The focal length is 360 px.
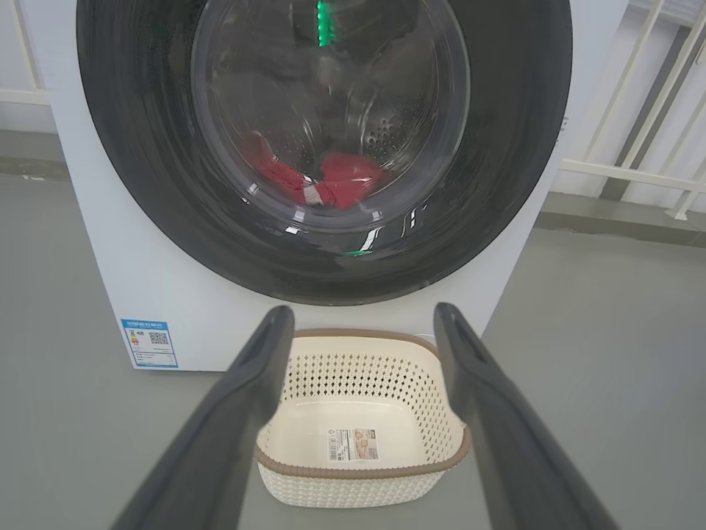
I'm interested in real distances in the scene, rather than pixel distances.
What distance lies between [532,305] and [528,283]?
0.384 feet

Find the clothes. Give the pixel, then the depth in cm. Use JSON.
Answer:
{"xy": [340, 185], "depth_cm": 52.9}

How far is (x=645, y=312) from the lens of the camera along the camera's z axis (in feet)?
3.27

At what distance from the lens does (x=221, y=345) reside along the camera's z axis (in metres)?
0.58

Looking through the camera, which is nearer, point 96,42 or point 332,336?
point 96,42

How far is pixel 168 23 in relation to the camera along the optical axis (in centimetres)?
33.8

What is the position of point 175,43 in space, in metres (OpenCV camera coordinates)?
(-0.173, -0.216, 0.355)

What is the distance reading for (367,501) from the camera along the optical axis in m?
0.45

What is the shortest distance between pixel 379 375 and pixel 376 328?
0.306 feet

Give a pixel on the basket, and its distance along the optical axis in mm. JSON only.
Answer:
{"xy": [362, 472], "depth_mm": 382}

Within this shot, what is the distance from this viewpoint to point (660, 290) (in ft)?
3.63

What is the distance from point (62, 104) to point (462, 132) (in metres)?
0.44

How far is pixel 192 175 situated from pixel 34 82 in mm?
1108

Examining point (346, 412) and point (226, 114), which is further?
point (346, 412)

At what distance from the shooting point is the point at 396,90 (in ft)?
1.46

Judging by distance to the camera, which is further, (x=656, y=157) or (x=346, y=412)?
(x=656, y=157)

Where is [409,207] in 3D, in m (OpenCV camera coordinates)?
(0.076, -0.077, 0.482)

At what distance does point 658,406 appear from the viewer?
2.304 ft

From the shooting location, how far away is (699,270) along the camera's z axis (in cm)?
124.9
